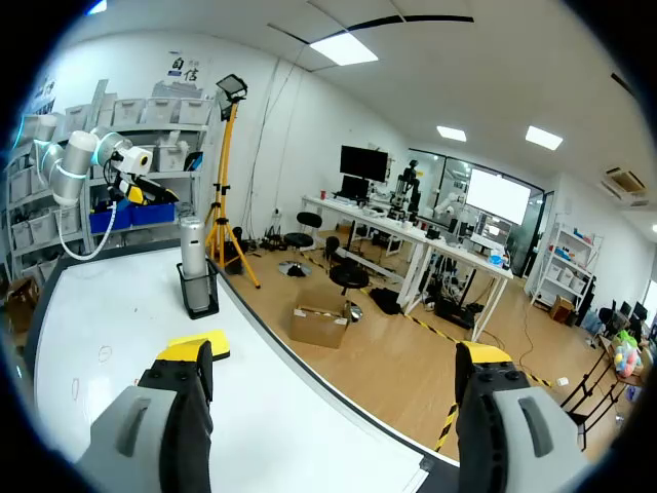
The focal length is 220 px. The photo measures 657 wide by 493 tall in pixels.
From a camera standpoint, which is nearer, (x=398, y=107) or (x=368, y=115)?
(x=398, y=107)

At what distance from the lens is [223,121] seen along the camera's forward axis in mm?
1865

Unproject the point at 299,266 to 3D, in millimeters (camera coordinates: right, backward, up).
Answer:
(-377, -2318, -163)

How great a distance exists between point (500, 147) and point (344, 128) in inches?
127.93

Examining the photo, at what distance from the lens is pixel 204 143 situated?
164.7 cm

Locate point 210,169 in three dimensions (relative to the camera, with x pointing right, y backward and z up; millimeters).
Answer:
(-1369, -2006, 904)

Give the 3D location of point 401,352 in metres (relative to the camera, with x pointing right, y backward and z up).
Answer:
(0.501, -1.424, -0.750)

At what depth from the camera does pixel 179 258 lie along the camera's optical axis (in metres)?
0.564

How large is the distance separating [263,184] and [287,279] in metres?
1.360

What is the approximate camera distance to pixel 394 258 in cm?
339.8

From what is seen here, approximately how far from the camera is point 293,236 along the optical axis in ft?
7.404

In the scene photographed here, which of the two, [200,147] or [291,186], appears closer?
[200,147]

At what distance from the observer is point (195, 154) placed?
1494 millimetres

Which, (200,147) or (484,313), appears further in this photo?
(484,313)

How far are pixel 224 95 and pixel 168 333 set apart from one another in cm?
204.5

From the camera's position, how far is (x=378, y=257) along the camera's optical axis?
10.474ft

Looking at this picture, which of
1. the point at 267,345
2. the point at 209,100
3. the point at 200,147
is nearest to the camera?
the point at 267,345

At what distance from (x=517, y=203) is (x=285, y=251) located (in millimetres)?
2709

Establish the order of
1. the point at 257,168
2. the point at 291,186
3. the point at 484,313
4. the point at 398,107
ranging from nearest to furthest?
the point at 484,313
the point at 257,168
the point at 291,186
the point at 398,107

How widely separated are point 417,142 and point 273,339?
6117 mm

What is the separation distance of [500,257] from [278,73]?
320.8 cm

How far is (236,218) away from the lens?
253.2 centimetres

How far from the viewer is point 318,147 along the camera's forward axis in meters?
3.099
